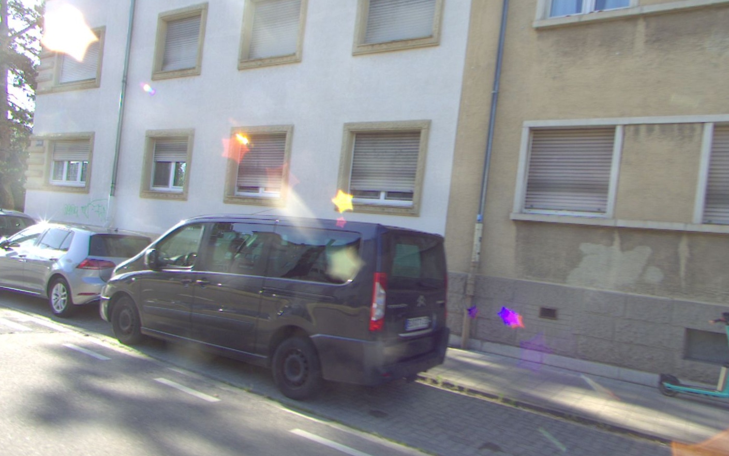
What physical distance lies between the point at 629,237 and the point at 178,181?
11355 mm

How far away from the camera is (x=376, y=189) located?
411 inches

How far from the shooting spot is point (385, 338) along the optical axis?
202 inches

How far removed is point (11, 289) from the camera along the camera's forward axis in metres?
9.51

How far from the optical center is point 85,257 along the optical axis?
8.58 meters

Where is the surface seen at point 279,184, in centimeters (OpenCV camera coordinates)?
(-193, -94, 1205)

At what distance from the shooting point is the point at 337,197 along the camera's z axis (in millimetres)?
10751

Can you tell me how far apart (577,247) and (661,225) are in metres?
1.24

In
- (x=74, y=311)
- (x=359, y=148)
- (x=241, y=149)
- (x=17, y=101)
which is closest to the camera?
(x=74, y=311)

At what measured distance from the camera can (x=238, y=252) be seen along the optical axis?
613cm

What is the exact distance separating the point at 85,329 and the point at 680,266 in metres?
8.86

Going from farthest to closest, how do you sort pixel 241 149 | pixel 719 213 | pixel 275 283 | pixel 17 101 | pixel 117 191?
pixel 17 101
pixel 117 191
pixel 241 149
pixel 719 213
pixel 275 283

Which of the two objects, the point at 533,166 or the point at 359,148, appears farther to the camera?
the point at 359,148

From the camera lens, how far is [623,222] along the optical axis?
24.5 ft

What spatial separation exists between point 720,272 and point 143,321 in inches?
313

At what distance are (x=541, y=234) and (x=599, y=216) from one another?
942 millimetres

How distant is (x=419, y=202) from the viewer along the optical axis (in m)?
9.63

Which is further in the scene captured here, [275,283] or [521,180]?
[521,180]

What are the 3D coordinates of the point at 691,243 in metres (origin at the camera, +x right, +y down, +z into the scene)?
(4.69, 0.20, 6.99)

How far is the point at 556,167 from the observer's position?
8466 mm

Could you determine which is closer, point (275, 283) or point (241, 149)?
point (275, 283)

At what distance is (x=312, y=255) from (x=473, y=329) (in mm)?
4310

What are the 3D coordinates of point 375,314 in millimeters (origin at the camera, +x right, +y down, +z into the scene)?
(116, 828, 5024)
